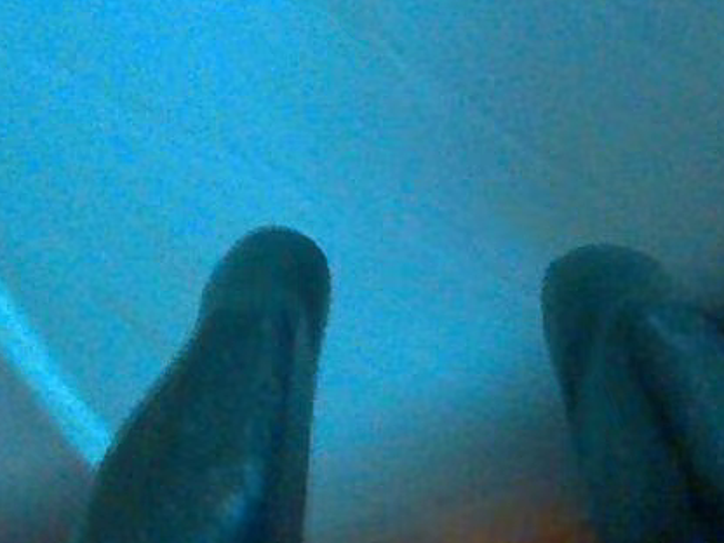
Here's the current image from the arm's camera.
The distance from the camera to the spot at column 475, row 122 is 44.6 cm.
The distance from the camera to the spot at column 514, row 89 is 43.7 cm.
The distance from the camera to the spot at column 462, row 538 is 84.5 cm.
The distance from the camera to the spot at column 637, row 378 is 6.9 cm.
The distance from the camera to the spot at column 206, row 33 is 37.1 cm.
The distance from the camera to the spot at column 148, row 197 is 43.0 cm.
